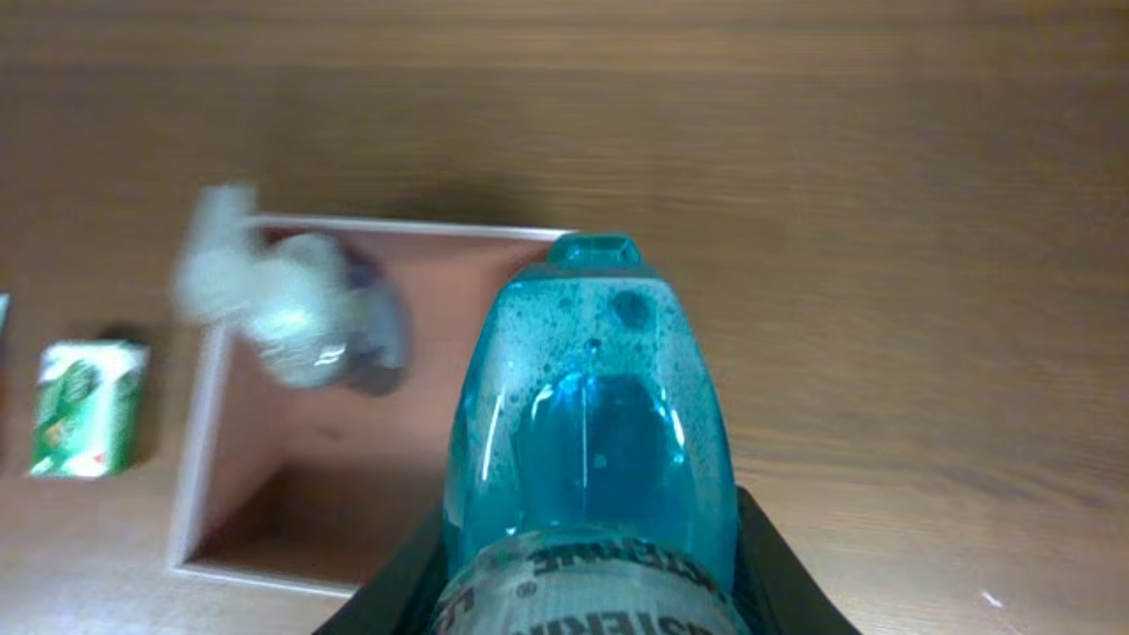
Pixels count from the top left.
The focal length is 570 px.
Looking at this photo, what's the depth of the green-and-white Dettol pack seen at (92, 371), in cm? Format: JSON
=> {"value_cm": 38}
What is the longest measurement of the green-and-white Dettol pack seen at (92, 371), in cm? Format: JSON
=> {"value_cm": 9}
